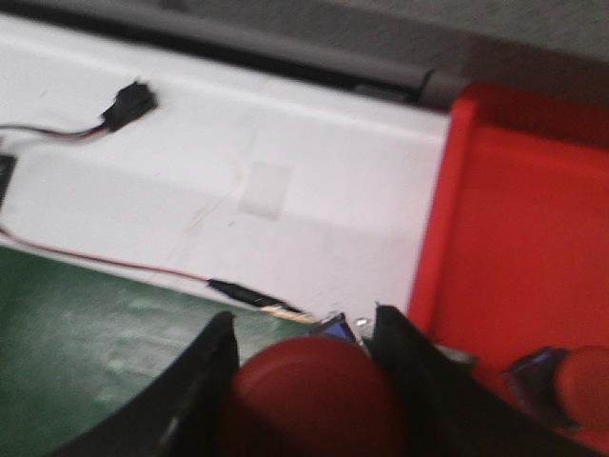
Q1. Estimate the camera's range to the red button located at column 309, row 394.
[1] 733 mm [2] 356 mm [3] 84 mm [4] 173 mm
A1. [3]

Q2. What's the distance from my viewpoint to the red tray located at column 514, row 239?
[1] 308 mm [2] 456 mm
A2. [1]

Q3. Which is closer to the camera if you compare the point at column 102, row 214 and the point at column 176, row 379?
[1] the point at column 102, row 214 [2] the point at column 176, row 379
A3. [2]

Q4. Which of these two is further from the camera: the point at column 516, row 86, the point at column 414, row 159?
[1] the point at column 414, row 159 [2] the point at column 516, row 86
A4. [1]

